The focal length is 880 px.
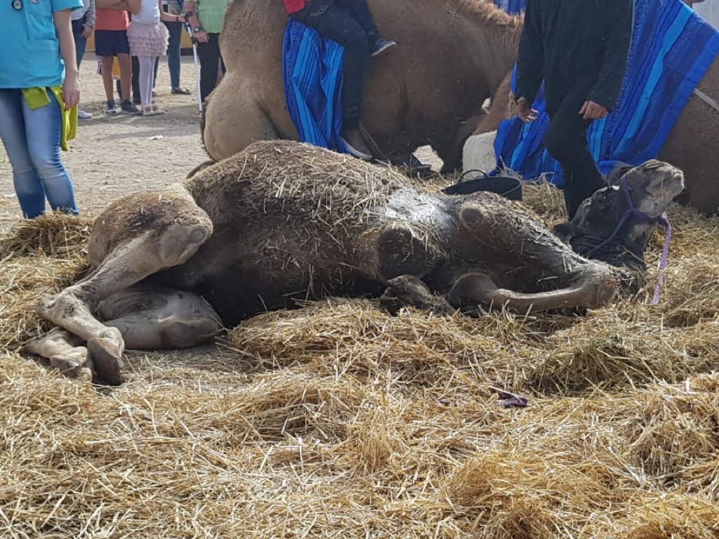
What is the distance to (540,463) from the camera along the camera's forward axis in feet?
8.59

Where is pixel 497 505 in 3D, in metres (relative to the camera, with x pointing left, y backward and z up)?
(-0.38, -2.42, -0.65)

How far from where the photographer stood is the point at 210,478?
2.68m

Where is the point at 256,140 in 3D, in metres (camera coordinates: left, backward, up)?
(0.88, -7.59, 1.11)

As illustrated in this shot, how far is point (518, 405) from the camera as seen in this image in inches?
128

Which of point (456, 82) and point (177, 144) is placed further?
point (177, 144)

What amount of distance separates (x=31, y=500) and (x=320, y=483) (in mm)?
834

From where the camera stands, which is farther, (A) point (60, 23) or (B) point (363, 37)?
(B) point (363, 37)

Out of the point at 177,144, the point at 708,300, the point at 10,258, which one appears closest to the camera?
the point at 708,300

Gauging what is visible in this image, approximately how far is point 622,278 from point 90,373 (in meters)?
2.39

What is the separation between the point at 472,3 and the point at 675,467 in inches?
234

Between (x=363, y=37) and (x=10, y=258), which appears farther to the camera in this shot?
(x=363, y=37)

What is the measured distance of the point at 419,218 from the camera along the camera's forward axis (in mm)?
4211

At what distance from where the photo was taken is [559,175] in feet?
21.6

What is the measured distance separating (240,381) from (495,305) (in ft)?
3.93

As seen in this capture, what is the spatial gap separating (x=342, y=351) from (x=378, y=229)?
0.72 metres

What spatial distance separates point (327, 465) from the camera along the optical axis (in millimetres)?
2822

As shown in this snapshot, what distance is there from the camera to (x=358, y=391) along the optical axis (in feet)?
10.5

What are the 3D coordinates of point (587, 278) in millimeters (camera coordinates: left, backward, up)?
(-1013, -3936, -42)

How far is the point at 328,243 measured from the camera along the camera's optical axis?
13.5ft

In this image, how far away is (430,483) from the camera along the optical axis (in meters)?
2.66

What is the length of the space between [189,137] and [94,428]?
28.8 ft

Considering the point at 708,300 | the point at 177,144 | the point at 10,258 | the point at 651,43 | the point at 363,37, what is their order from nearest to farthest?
the point at 708,300 < the point at 10,258 < the point at 651,43 < the point at 363,37 < the point at 177,144
